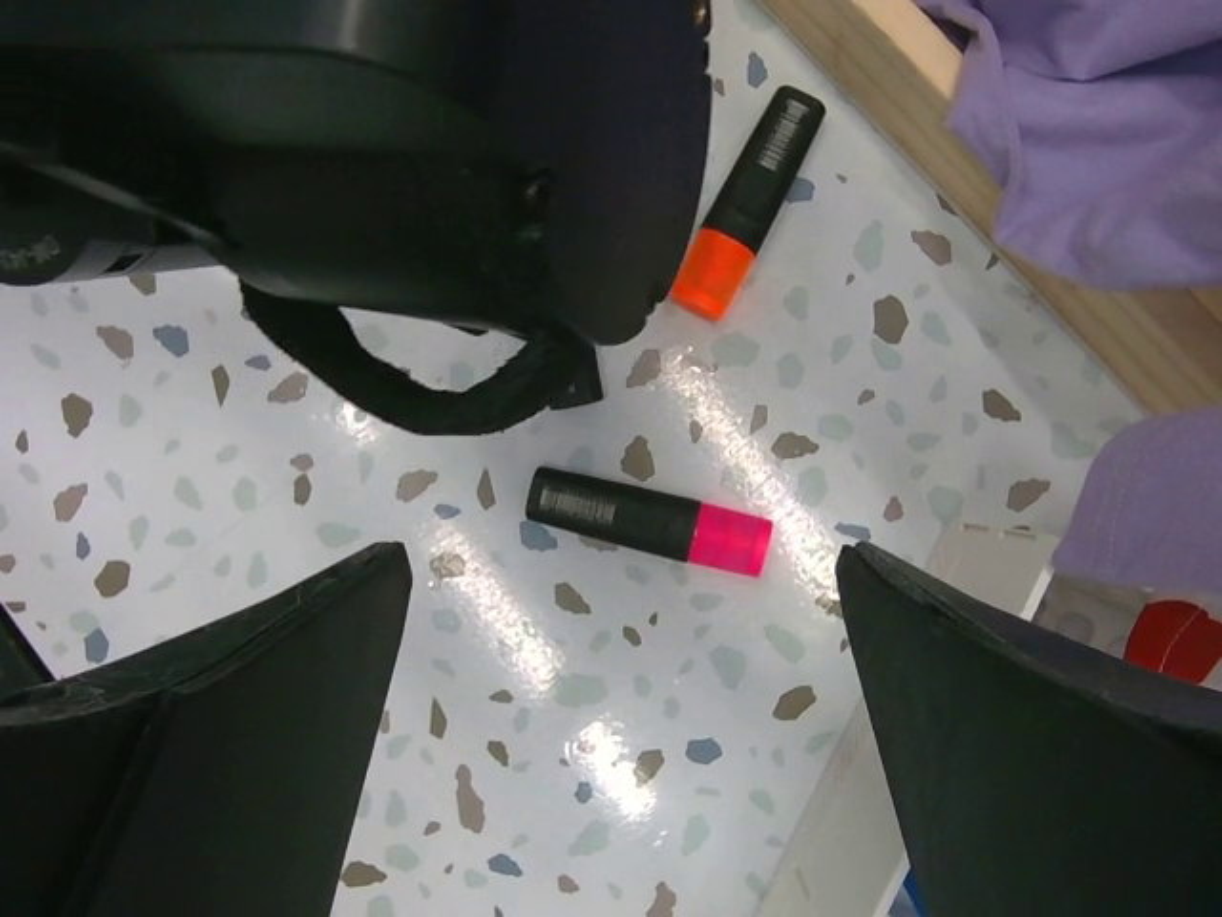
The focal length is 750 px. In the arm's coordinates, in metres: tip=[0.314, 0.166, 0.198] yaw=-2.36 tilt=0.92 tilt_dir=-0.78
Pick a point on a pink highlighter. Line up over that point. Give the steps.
Pink highlighter: at (659, 524)
Where the gripper would land: (632, 529)
Error right in the picture ≈ 0.011 m
Error up in the picture ≈ 0.003 m
Picture right, in the arm's axes = (cos(yaw), sin(yaw)) = (cos(-2.36), sin(-2.36)) = (-0.710, -0.704)
Picture up, in the arm's axes = (-sin(yaw), cos(yaw)) = (0.704, -0.710)
Move = error right × picture right + error up × picture up = 0.011 × (-0.710, -0.704) + 0.003 × (0.704, -0.710) = (-0.006, -0.010) m
New position = tip + move = (0.314, 0.166) + (-0.006, -0.010) = (0.308, 0.156) m
Length of the move = √((-0.006)² + (-0.010)²) = 0.012 m
Lined up already (within 0.02 m)? 0.012 < 0.02, so yes
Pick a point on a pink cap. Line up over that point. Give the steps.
Pink cap: at (732, 539)
Where the gripper would land: (632, 529)
Error right in the picture ≈ 0.042 m
Error up in the picture ≈ -0.004 m
Picture right, in the arm's axes = (cos(yaw), sin(yaw)) = (cos(-2.36), sin(-2.36)) = (-0.710, -0.704)
Picture up, in the arm's axes = (-sin(yaw), cos(yaw)) = (0.704, -0.710)
Move = error right × picture right + error up × picture up = 0.042 × (-0.710, -0.704) + (-0.004) × (0.704, -0.710) = (-0.033, -0.027) m
New position = tip + move = (0.314, 0.166) + (-0.033, -0.027) = (0.281, 0.139) m
Length of the move = √((-0.033)² + (-0.027)²) = 0.043 m
Lined up already (within 0.02 m)? 0.043 ≥ 0.02, so no
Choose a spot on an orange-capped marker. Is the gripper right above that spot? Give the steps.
Orange-capped marker: at (749, 201)
Where the gripper would land: (632, 529)
Error right in the picture ≈ 0.051 m
Error up in the picture ≈ 0.139 m
Picture right, in the arm's axes = (cos(yaw), sin(yaw)) = (cos(-2.36), sin(-2.36)) = (-0.710, -0.704)
Picture up, in the arm's axes = (-sin(yaw), cos(yaw)) = (0.704, -0.710)
Move = error right × picture right + error up × picture up = 0.051 × (-0.710, -0.704) + 0.139 × (0.704, -0.710) = (0.062, -0.135) m
New position = tip + move = (0.314, 0.166) + (0.062, -0.135) = (0.376, 0.031) m
Length of the move = √(0.062² + (-0.135)²) = 0.149 m
Lined up (within 0.02 m)? 0.149 ≥ 0.02, so no
